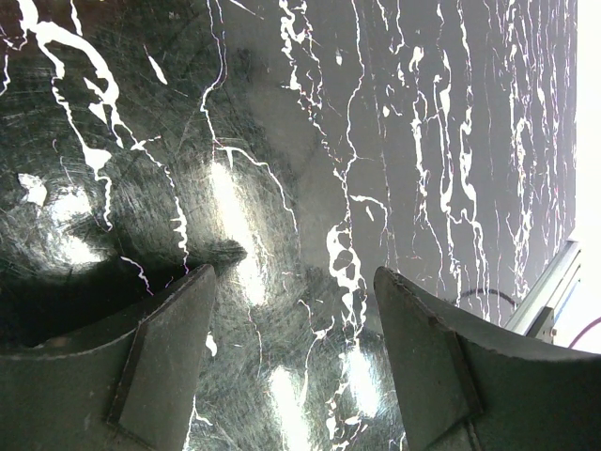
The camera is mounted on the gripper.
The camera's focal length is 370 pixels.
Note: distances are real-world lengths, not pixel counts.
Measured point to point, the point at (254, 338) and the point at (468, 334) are 11 cm apart.
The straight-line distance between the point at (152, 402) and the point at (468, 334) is 7 cm.
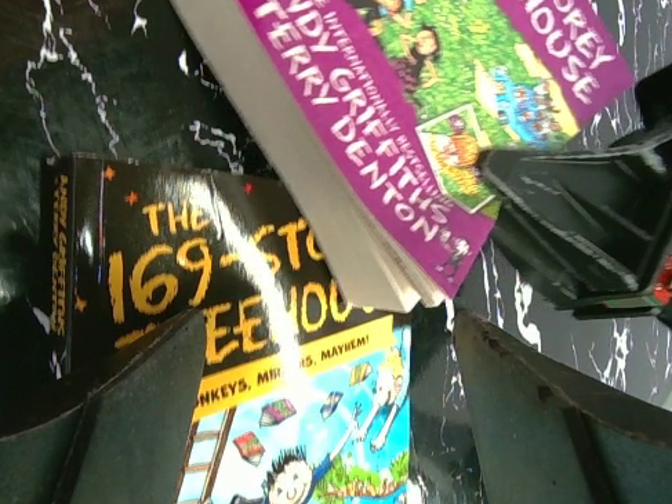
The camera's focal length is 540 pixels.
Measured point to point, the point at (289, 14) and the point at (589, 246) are 15 cm apart.
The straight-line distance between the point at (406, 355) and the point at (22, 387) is 13 cm.
